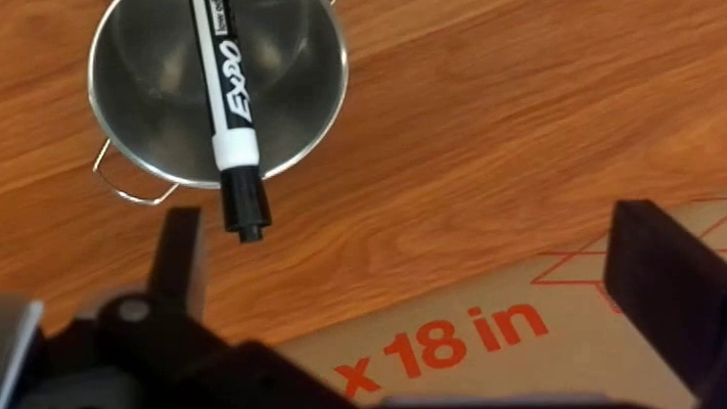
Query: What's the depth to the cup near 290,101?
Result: Approximately 31.4 centimetres.
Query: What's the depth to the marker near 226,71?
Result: Approximately 27.8 centimetres.
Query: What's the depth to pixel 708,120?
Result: Approximately 40.0 centimetres.
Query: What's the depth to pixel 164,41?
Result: Approximately 31.3 centimetres.
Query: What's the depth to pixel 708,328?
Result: Approximately 13.7 centimetres.
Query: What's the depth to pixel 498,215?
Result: Approximately 40.7 centimetres.
